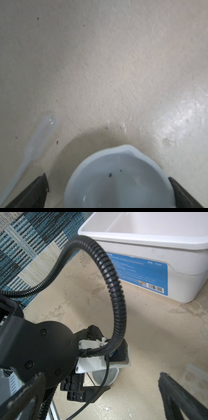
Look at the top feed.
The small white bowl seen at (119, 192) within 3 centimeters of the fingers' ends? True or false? true
